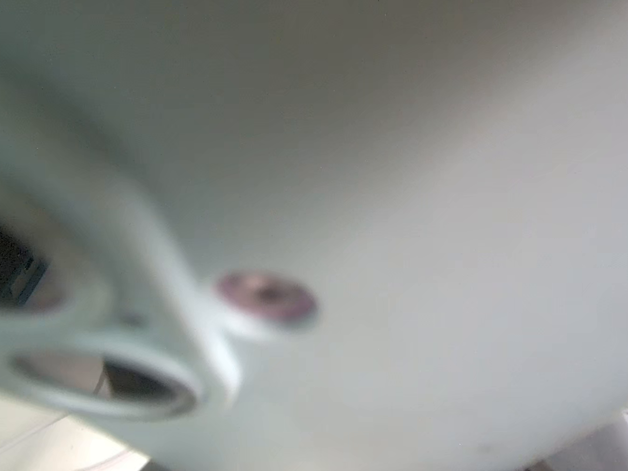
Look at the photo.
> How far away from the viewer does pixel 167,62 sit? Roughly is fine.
Approximately 0.04m.
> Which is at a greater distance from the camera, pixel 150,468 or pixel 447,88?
Pixel 150,468.
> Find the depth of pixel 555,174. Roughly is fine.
Approximately 0.04m.
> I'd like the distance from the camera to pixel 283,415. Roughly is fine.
Approximately 0.06m.
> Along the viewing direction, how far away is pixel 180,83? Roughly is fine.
Approximately 0.04m.
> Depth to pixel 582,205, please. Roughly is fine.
Approximately 0.04m.
